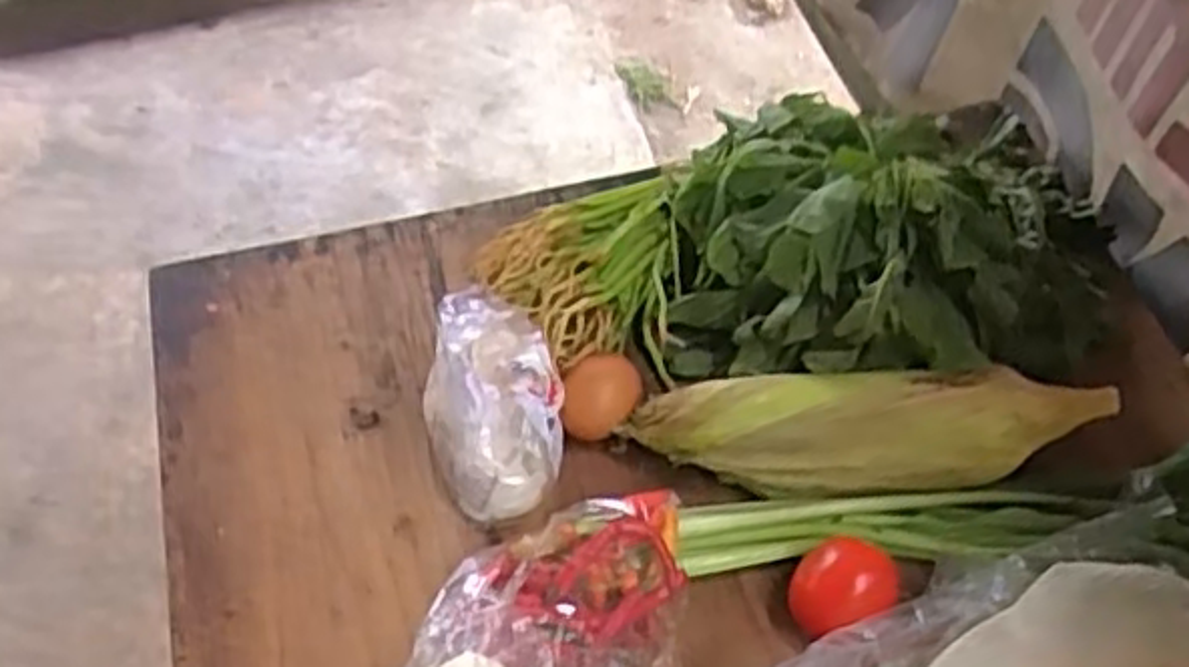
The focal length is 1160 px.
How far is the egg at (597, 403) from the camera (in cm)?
65.0
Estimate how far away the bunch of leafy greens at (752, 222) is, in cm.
66.8
